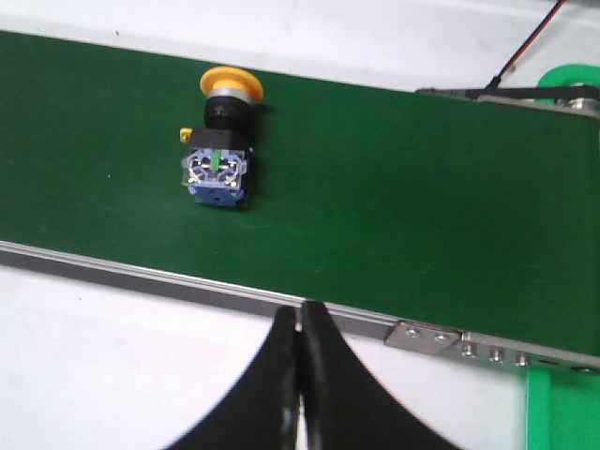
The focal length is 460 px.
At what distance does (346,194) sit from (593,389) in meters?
0.20

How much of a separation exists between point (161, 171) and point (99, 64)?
0.10 meters

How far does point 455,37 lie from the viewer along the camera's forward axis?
0.42 m

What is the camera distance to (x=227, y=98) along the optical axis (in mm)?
275

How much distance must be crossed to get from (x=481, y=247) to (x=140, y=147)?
0.22 metres

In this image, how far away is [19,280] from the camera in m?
0.34

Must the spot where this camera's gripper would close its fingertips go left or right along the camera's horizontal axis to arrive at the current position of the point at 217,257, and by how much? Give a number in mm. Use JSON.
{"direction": "left", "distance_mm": 50}

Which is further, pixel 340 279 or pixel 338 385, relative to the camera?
pixel 340 279

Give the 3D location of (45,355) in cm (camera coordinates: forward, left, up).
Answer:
(31.5, 17.0, -9.6)

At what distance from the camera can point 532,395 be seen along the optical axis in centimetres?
27.1

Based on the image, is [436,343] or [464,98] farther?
[464,98]

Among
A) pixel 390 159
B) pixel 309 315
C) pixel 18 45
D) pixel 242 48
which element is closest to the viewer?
pixel 309 315

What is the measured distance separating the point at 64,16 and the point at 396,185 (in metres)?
0.35

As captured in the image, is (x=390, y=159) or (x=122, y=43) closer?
(x=390, y=159)

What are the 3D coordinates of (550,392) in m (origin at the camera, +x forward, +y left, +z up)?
(0.294, -0.160, -0.113)

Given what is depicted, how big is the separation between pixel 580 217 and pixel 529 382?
4.02 inches

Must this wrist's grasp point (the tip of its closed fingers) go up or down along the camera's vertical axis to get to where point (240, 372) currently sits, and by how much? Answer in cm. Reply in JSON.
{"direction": "down", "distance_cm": 7.3}

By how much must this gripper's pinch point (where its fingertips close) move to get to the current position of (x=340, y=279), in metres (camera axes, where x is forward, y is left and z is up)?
(0.146, -0.022, -0.005)

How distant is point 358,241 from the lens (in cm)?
27.1

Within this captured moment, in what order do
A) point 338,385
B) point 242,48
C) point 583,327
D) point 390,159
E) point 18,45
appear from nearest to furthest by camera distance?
1. point 338,385
2. point 583,327
3. point 390,159
4. point 18,45
5. point 242,48

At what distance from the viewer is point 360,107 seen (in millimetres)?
306

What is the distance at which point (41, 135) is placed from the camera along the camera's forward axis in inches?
11.94

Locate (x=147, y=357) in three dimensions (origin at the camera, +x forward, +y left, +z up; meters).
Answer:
(0.314, 0.101, -0.097)

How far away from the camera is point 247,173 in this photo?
268 mm

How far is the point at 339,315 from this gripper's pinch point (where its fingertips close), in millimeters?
149

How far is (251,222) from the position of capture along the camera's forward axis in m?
0.28

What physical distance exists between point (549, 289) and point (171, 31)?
37.0cm
